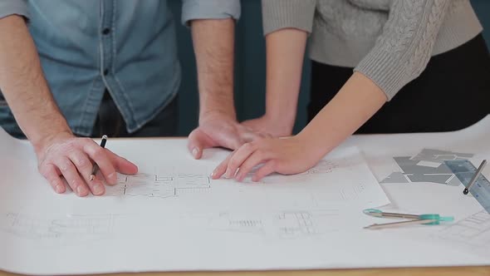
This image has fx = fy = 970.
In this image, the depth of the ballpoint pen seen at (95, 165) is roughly 155.8 cm.
